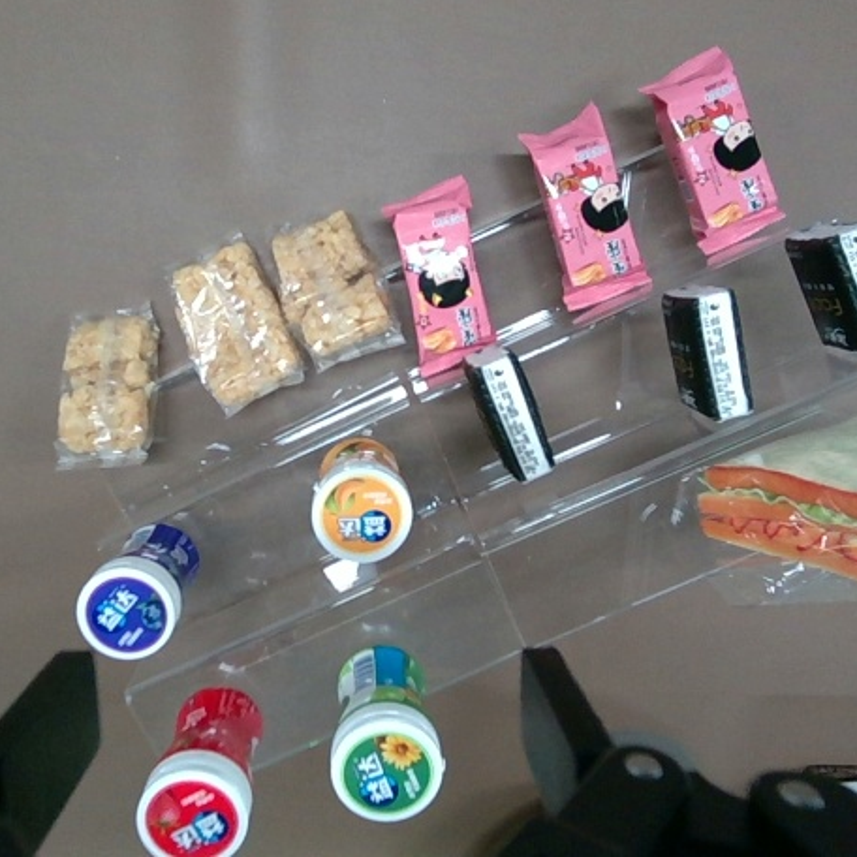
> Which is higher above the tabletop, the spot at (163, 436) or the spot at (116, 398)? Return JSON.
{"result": "spot at (116, 398)"}
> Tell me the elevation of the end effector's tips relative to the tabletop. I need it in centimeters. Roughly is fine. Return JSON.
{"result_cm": 40}
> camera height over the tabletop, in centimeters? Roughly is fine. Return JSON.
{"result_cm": 55}
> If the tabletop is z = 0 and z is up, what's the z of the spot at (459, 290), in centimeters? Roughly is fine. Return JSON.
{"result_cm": 7}
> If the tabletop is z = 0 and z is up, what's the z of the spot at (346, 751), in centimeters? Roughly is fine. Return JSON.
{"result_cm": 23}
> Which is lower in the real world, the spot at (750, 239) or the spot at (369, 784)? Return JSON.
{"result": "spot at (750, 239)"}
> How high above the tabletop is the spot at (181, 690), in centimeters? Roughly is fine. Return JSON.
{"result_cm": 15}
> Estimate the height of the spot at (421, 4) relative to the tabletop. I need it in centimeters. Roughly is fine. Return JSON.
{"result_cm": 0}
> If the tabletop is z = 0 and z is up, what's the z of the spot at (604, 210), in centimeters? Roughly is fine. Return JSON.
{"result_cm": 7}
